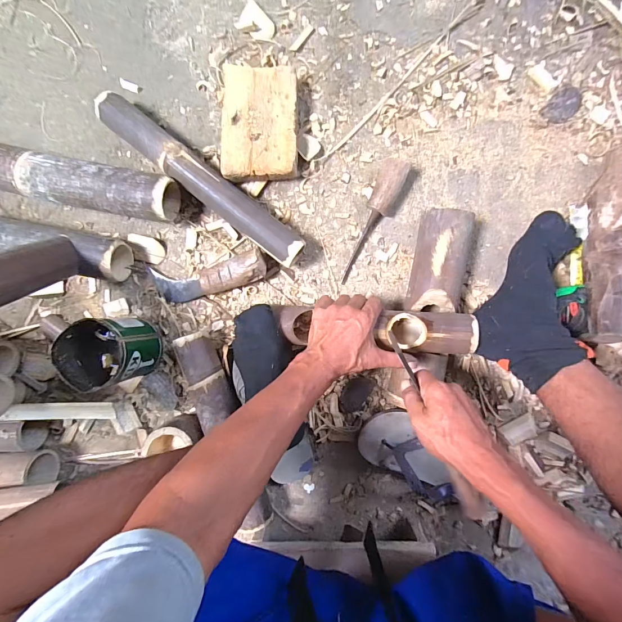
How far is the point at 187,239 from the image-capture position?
1.839 ft

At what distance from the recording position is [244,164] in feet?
1.642

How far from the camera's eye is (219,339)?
56.5 centimetres

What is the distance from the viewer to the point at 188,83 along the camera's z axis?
1.775 ft

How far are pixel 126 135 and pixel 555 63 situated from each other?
66.8 cm

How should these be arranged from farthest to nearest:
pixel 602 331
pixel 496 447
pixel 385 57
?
pixel 385 57, pixel 602 331, pixel 496 447

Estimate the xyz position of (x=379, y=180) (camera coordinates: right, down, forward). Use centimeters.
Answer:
(10.6, -20.1, 51.3)

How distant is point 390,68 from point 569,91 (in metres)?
0.272

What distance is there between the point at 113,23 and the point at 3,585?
28.71 inches

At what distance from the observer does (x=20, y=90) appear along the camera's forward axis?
54.6 cm

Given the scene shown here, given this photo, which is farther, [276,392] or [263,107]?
[263,107]

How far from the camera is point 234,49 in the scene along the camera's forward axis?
0.532 m

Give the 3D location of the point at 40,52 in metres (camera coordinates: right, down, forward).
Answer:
(-0.438, -0.419, 0.539)

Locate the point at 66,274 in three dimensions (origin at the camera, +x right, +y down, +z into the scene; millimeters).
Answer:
(-364, -55, 496)

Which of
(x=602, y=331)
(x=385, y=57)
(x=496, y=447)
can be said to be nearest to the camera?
(x=496, y=447)

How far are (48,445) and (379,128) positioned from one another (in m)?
0.780

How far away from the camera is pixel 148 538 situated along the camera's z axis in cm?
23.0

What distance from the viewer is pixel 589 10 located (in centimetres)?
49.9

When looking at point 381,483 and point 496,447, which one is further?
point 381,483

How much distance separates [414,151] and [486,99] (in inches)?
5.11

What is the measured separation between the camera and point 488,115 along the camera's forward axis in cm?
52.3

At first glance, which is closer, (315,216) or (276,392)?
(276,392)

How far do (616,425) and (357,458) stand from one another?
13.86 inches
